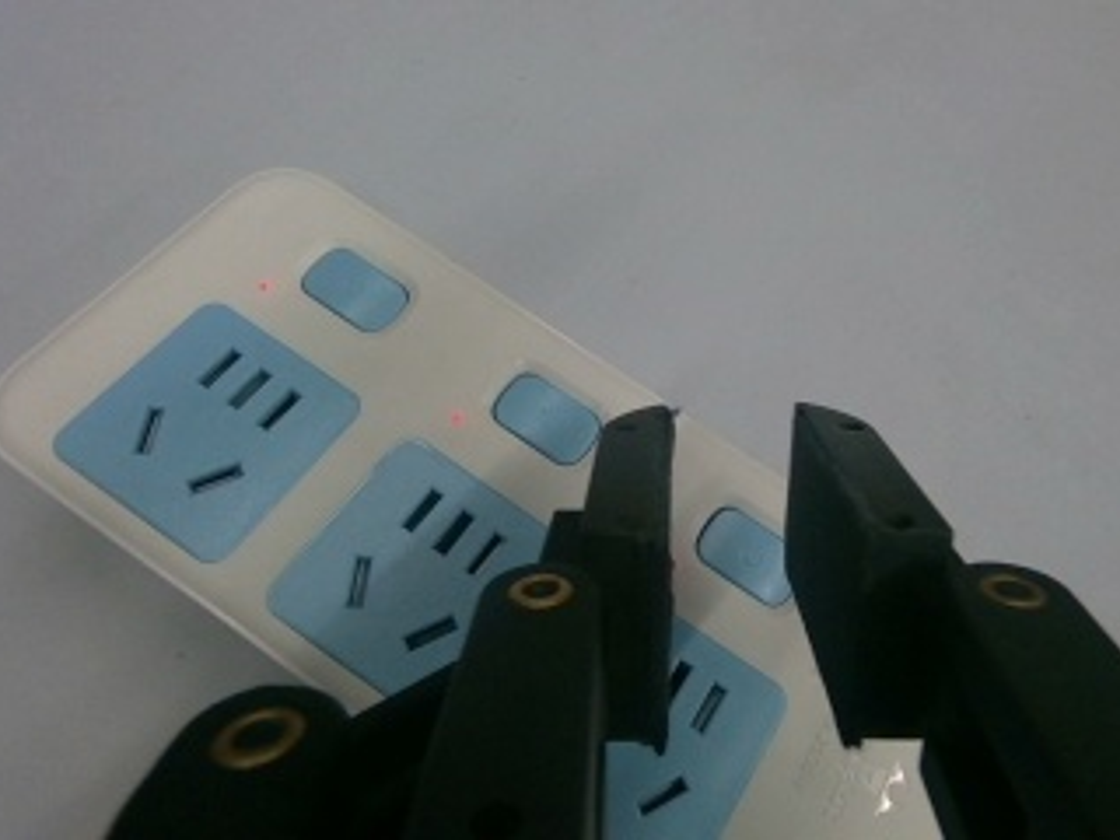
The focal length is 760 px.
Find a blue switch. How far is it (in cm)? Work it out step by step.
Location: (344, 281)
Edge pixels: (317, 264), (395, 316)
Apparent size = √((395 − 317)² + (316 − 264)²) = 94 px
Actual size ≈ 1.7 cm
Depth = focal length × actual size / apparent size = 760 × 1.7 / 94 = 13.7 cm
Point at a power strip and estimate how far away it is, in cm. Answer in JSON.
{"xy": [302, 411], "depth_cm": 12.5}
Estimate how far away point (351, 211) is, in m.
0.143
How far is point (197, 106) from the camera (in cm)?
17.9
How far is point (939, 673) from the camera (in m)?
0.076
